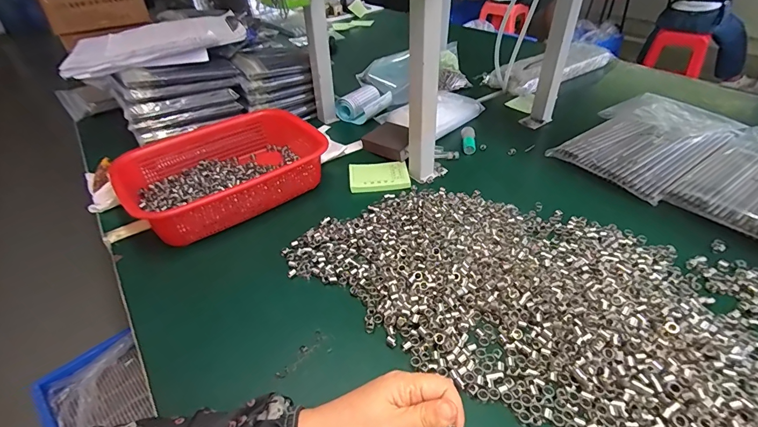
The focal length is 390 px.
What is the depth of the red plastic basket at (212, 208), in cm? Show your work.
Edges: (121, 205), (327, 139)
True size ≈ 33.4 cm
Size in pixels = √((327 − 121)² + (205 − 139)²) = 216 px
Depth = focal length × true size / size in pixels = 390 × 33.4 / 216 = 60.3 cm
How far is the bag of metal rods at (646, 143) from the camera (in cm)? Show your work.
Edges: (545, 155), (747, 126)
True size ≈ 36.7 cm
Size in pixels = √((747 − 545)² + (155 − 126)²) = 204 px
Depth = focal length × true size / size in pixels = 390 × 36.7 / 204 = 70.2 cm
